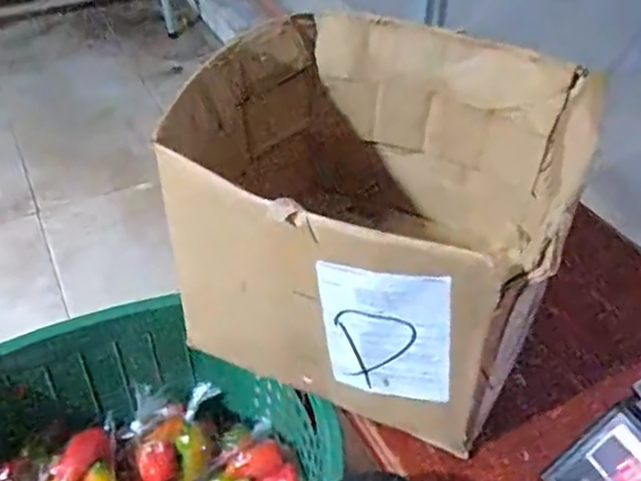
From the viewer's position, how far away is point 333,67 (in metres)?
0.789

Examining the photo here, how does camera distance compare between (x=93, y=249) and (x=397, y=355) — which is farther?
(x=93, y=249)

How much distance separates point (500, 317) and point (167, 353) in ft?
1.435

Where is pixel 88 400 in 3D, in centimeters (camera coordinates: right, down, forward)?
(-27.2, 18.7, 77.2)

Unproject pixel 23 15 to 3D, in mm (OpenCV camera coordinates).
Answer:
(-1039, -788, 2258)

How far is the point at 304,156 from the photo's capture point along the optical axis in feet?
2.700

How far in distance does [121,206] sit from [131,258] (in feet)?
0.447

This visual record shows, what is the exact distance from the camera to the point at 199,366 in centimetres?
84.1

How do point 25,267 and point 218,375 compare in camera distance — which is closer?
point 218,375

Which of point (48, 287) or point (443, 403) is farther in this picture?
point (48, 287)

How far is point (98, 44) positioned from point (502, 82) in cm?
154.6

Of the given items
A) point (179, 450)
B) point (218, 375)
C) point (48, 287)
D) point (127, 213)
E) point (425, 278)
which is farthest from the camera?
point (127, 213)

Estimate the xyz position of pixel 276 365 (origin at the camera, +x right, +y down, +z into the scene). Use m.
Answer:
(-0.044, 0.125, 0.658)

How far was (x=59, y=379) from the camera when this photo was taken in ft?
2.471

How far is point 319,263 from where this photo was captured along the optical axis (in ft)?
1.633

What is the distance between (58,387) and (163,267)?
29.80 inches

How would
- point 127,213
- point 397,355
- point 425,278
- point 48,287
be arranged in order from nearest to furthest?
1. point 425,278
2. point 397,355
3. point 48,287
4. point 127,213

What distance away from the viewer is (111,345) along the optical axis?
2.515 ft

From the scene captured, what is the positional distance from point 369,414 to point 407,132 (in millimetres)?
398

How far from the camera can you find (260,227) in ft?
1.659

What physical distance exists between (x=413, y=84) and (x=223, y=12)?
5.460 ft

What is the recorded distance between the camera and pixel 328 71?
79.0 centimetres

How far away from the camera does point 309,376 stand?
2.084ft
